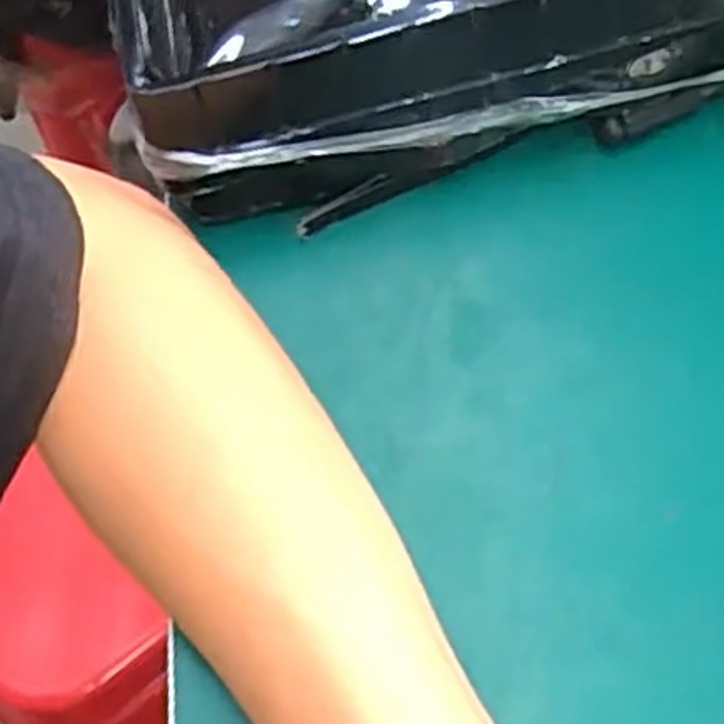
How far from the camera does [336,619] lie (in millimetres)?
267

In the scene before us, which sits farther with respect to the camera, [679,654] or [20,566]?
[20,566]

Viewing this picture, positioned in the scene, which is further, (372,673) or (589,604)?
(589,604)

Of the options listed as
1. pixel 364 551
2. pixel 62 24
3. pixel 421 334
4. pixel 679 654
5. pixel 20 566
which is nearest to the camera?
pixel 364 551

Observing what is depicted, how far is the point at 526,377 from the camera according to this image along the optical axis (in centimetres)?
35.7

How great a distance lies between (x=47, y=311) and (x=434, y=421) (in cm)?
13.0

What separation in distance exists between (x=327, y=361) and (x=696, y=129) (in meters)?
0.171

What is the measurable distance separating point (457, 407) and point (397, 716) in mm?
123

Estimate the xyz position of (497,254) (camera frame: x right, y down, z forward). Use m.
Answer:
(0.051, -0.040, 0.383)

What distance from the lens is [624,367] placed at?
358 mm

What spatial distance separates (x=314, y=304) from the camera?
1.240 feet

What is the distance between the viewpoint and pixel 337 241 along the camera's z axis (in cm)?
39.4

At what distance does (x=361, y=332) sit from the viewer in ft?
1.215

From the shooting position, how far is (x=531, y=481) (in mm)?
341

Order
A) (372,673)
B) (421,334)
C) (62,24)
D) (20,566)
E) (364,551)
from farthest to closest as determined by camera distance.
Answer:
(62,24) > (20,566) > (421,334) > (364,551) > (372,673)

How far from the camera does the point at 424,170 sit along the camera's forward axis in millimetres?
388

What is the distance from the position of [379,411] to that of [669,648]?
0.383 ft

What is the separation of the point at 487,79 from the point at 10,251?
0.571 ft

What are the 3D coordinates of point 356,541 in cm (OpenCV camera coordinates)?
(-0.1, 4.7, 28.6)

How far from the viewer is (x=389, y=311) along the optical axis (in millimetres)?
375

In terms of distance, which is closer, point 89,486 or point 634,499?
point 89,486

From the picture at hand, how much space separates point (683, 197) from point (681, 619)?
0.154m

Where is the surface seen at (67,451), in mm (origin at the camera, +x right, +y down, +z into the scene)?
(-82, 24, 306)
